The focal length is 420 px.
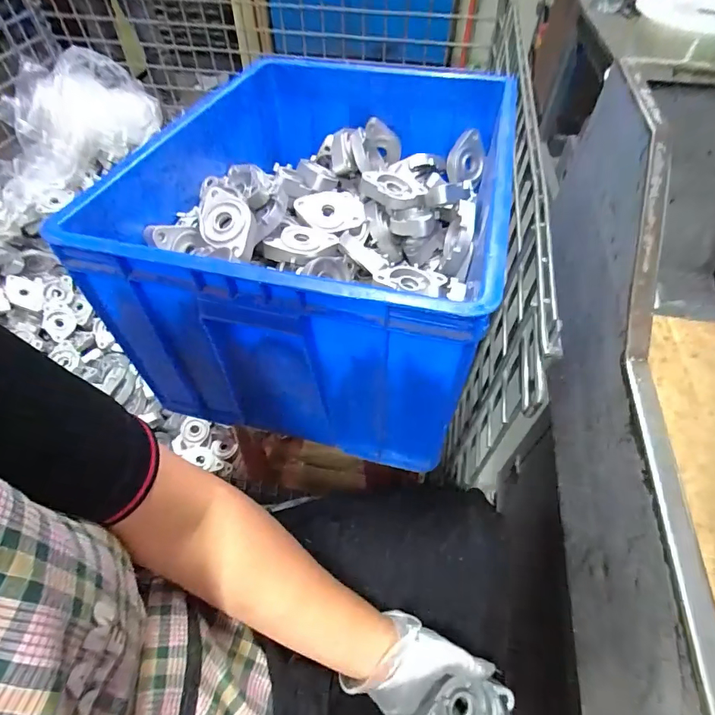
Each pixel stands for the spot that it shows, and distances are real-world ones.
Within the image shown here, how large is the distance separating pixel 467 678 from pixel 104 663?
353 mm

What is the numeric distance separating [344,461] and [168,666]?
29.11 inches

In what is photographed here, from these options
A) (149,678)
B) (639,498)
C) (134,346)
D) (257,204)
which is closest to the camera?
(639,498)

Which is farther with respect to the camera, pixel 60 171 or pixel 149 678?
pixel 60 171

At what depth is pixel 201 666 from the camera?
1.088ft

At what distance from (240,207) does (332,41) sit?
76.3 cm

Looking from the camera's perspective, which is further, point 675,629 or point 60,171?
point 60,171

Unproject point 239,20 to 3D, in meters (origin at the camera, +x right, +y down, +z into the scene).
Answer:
(-0.290, -0.826, 1.038)

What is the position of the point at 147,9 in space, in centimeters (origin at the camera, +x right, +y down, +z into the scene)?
(-50.2, -83.3, 101.3)

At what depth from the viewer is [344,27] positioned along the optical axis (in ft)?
3.19

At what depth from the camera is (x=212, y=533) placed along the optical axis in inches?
13.32

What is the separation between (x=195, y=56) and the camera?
1066 mm

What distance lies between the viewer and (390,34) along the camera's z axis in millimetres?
979

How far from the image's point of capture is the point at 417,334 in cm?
34.8

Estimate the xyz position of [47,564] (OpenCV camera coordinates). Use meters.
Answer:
(-0.145, 0.097, 0.198)

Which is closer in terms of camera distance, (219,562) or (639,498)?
(639,498)

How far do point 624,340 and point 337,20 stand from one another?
100.9 centimetres

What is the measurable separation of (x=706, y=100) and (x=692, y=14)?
35.99 inches

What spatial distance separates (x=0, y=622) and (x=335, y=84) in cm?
76.7

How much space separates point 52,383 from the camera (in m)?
0.27

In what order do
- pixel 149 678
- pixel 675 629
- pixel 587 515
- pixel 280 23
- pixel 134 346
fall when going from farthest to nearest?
1. pixel 280 23
2. pixel 134 346
3. pixel 587 515
4. pixel 149 678
5. pixel 675 629

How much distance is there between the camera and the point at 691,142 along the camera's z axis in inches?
19.14

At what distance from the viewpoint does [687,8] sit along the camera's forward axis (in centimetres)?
103.2
